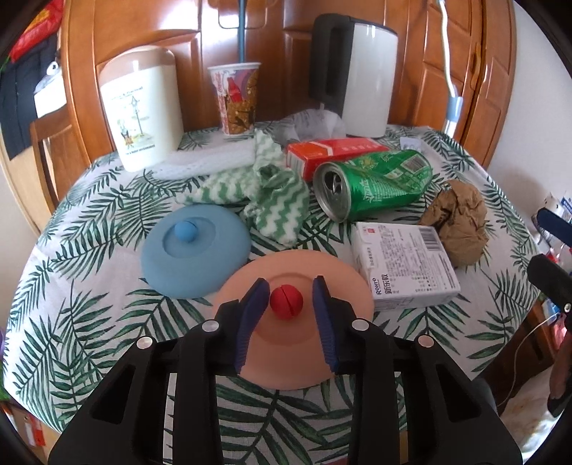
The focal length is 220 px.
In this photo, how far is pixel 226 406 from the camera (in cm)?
9.3

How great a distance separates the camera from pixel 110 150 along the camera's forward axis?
35.6 centimetres

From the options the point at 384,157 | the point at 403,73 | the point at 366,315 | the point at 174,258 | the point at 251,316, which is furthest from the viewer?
the point at 403,73

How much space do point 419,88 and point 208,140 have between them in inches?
22.49

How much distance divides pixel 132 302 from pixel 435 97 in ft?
2.638

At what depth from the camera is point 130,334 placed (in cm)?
11.6

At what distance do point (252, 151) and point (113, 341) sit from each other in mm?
244

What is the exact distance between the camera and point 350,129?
13.94 inches

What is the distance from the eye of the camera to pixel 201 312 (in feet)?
0.443

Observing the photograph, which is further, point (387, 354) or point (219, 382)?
point (219, 382)

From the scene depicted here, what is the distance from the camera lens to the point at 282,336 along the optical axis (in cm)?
10.9

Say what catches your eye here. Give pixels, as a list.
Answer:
- wooden chair [43, 157]

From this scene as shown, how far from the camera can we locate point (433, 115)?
1.629 ft

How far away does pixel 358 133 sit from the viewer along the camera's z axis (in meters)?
0.356

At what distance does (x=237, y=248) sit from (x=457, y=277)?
199 millimetres

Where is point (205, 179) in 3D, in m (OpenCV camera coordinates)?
(-0.097, -0.066, 0.252)

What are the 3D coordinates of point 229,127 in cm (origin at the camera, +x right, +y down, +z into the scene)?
(-9.3, -18.3, 34.0)

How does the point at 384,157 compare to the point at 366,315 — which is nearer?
the point at 366,315
